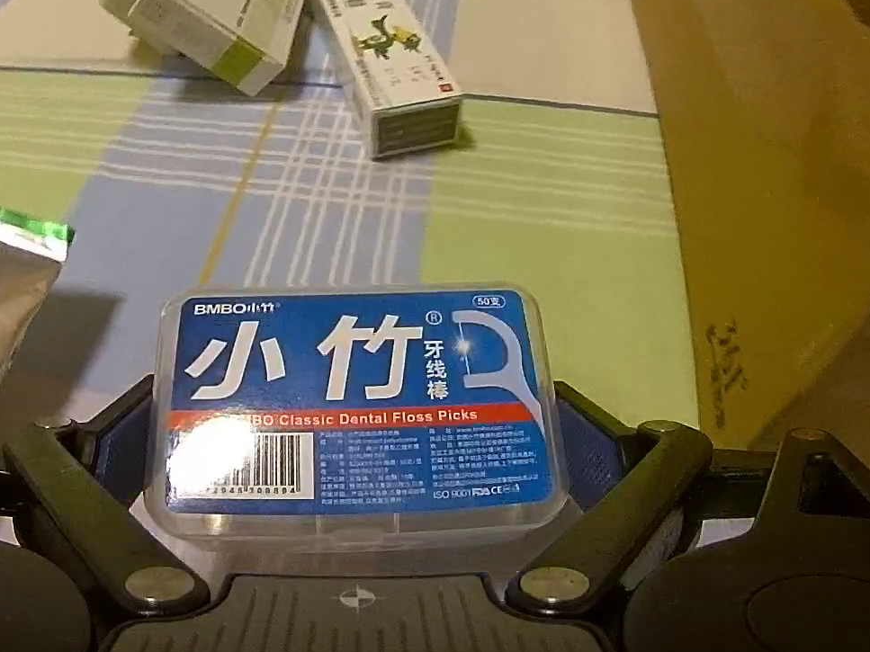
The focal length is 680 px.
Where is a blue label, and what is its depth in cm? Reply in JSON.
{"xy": [325, 404], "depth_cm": 11.8}
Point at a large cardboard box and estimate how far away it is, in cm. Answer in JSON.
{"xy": [865, 59], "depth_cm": 10.8}
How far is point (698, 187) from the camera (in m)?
0.223
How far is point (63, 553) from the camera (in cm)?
6.6
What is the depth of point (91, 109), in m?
0.309
